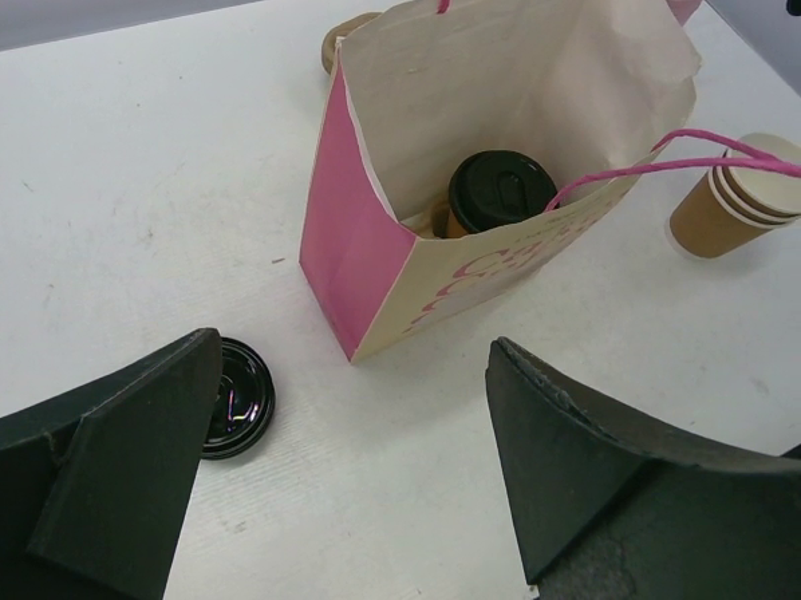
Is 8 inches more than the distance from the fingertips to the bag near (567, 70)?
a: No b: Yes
a

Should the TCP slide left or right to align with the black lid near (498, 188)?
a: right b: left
a

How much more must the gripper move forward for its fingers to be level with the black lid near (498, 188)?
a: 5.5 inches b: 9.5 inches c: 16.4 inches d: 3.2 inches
b

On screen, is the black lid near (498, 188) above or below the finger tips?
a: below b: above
b

